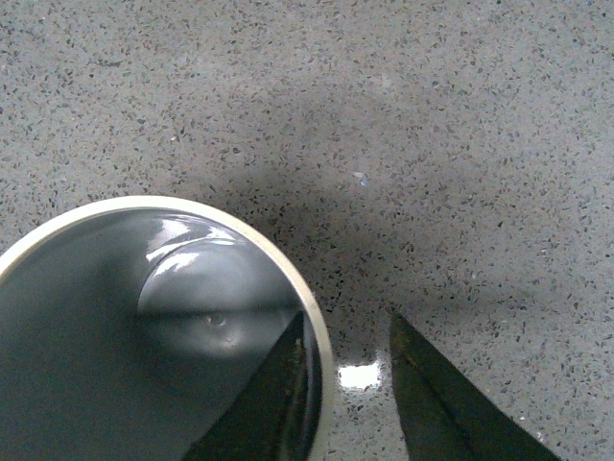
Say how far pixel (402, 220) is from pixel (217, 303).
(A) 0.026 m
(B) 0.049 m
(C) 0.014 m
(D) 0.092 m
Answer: D
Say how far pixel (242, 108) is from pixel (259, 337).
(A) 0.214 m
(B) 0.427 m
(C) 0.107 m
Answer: C
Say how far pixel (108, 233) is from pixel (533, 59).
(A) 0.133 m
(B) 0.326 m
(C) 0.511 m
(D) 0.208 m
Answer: D
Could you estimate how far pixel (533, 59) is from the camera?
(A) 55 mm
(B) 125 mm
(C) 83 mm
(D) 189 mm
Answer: D
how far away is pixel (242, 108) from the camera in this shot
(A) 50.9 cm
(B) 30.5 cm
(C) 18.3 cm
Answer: C
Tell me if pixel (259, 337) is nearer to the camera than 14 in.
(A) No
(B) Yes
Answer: B
